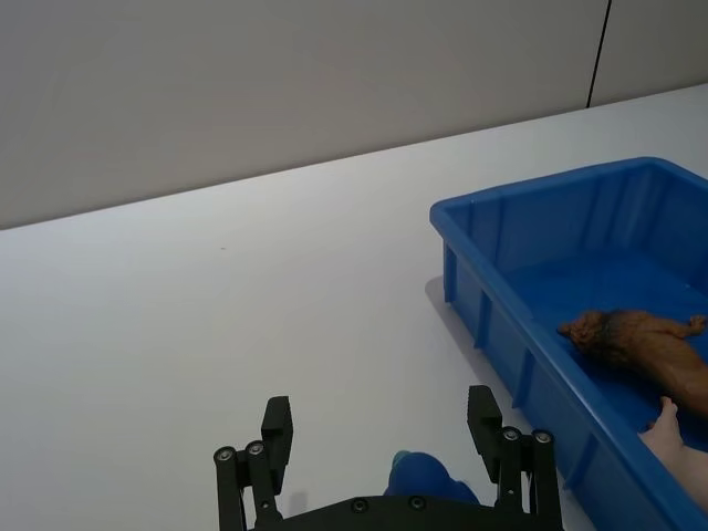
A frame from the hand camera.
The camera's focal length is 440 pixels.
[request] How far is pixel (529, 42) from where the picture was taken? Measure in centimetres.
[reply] 51.8cm
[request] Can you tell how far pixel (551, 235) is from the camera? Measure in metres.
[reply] 0.313m
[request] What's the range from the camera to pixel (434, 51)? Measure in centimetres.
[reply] 49.4cm
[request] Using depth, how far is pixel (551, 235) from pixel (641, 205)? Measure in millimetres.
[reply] 71mm
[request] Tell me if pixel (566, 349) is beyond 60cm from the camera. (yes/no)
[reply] no
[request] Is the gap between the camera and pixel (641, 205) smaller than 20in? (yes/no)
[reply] yes
